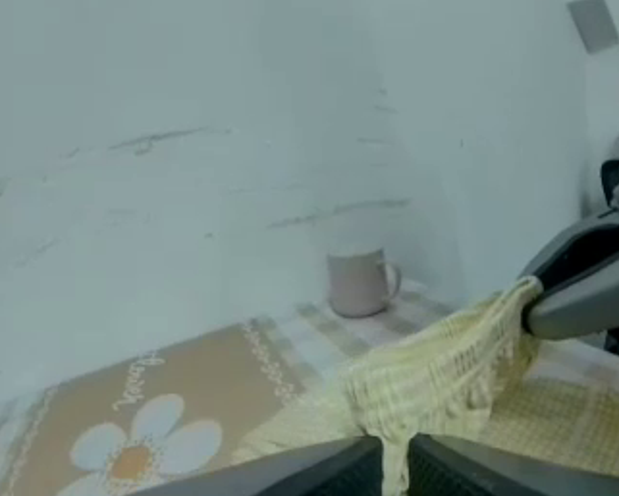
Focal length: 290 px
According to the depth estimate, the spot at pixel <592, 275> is 10.9 centimeters from the camera.
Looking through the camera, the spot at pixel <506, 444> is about 13.4 centimeters away.
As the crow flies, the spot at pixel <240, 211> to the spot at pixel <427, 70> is 44.9 centimeters.
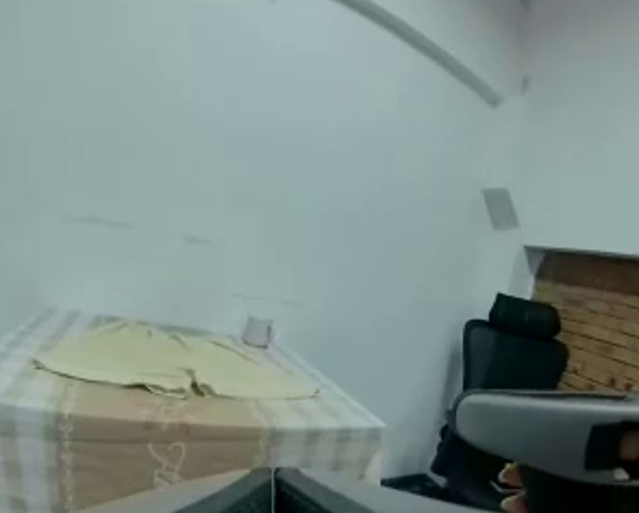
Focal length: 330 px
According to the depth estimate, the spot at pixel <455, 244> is 154.6 centimeters from the camera.
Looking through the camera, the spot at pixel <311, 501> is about 7.5 centimeters away.
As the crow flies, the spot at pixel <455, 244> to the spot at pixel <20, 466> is 168.8 centimeters.
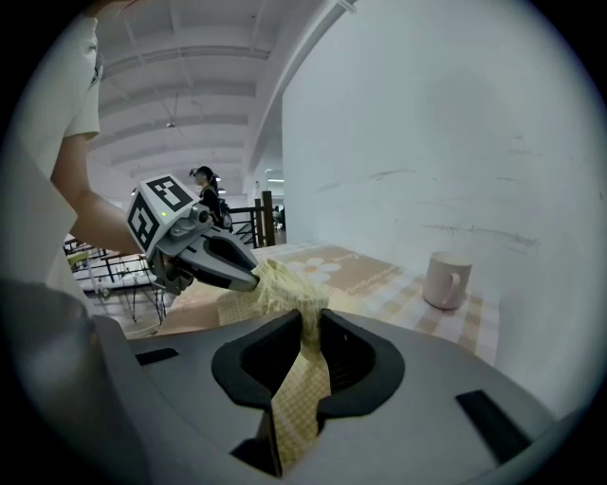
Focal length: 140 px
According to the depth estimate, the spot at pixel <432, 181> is 27.3 centimeters from the camera.
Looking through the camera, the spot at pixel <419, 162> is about 29.2 centimeters away.
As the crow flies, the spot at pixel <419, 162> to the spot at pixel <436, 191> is 9.1 centimeters.
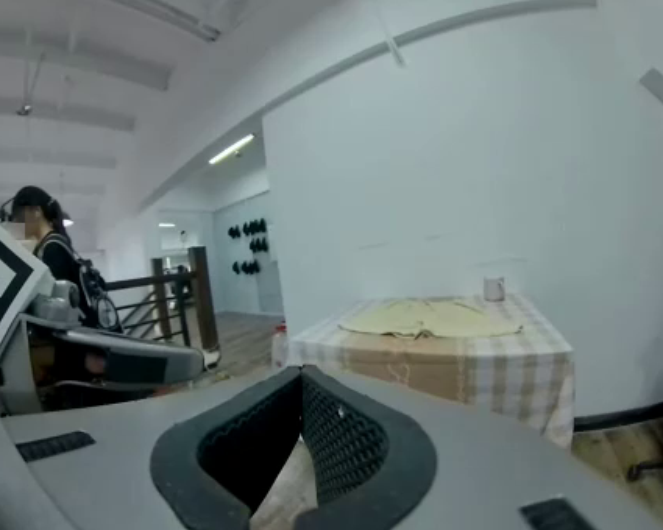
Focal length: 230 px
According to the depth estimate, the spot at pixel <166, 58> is 194.0 centimeters from the camera.
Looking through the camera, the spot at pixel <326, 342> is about 73.3 centimeters away.
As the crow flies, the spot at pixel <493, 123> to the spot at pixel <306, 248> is 119.6 centimeters.
